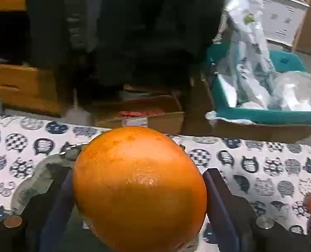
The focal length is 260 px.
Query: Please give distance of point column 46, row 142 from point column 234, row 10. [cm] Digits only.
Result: 46.0
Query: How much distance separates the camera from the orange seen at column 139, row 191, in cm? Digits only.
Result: 9.0
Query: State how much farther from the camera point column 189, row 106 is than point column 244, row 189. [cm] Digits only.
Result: 38.9
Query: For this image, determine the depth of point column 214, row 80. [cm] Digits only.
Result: 62.5
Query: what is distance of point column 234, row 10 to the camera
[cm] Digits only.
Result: 49.4
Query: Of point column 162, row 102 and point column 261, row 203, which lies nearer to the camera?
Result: point column 261, row 203
